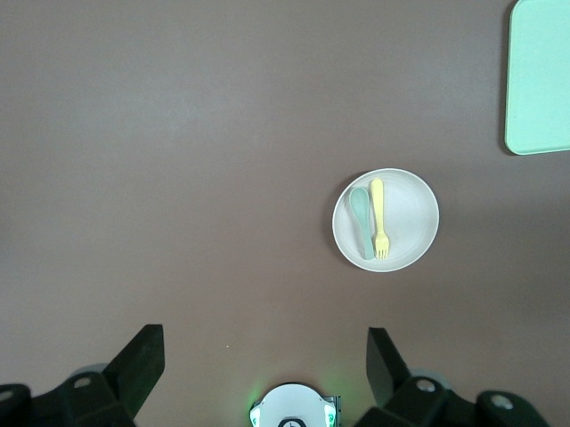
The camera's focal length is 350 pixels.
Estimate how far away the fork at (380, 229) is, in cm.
69.1
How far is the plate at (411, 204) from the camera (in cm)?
65.7
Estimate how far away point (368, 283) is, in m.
0.695
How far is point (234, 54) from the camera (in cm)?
59.4
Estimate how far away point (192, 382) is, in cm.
74.7
